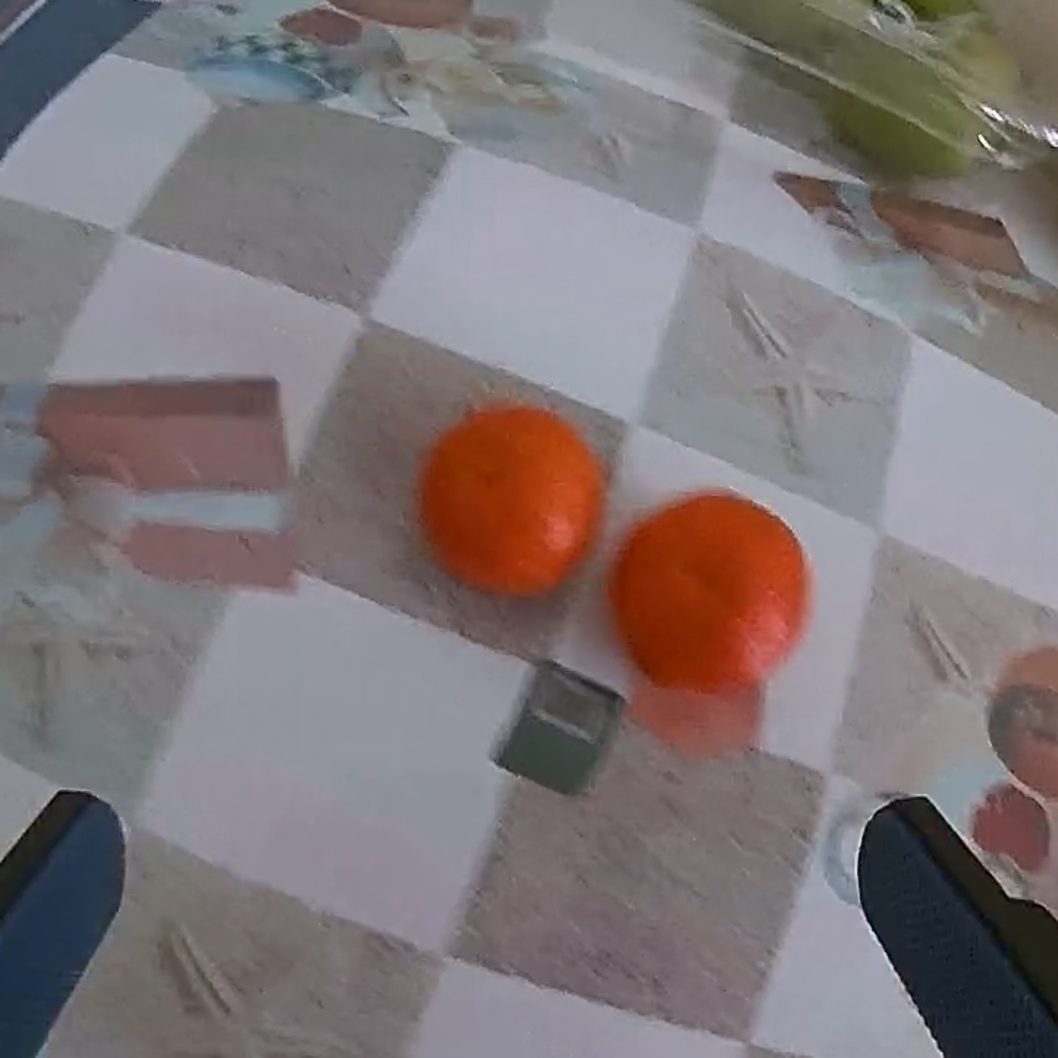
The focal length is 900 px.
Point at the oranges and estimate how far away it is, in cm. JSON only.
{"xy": [709, 589], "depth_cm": 16.1}
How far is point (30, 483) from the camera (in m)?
0.182
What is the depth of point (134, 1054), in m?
0.144
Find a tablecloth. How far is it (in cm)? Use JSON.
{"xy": [618, 1044], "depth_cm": 15.7}
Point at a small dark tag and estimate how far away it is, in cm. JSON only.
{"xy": [559, 743], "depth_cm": 17.8}
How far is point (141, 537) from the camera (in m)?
0.181
